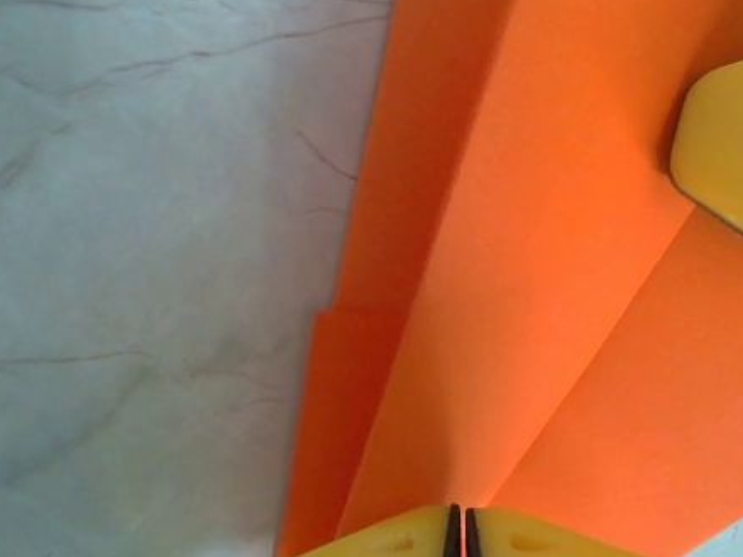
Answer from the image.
Hey, is the orange sheet at x=555, y=275 within 0.058 metres of your fingertips right now? Yes or no?

yes

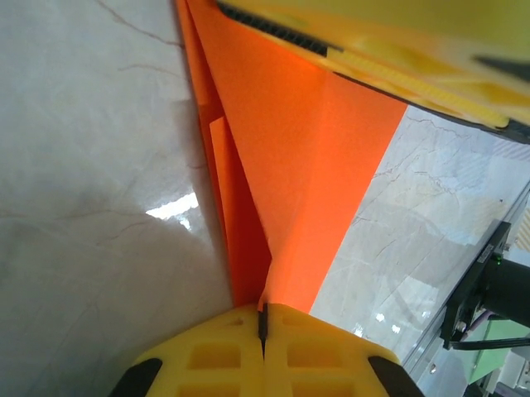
Hey, is the orange sheet at x=296, y=136 within 0.09 metres of your fingertips right now? Yes or no?

yes

